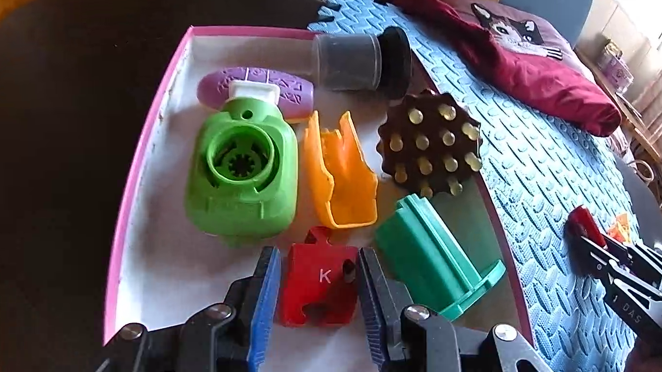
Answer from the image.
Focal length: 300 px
Operator: Is the list [the green toy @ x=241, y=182, the brown studded disc] already sorted by image x from smallest to largest, with x growing rightward?
Robot: yes
Operator: If the green toy should be pushed toward the brown studded disc, do the fingers go on its right or left side in the camera image?
Robot: left
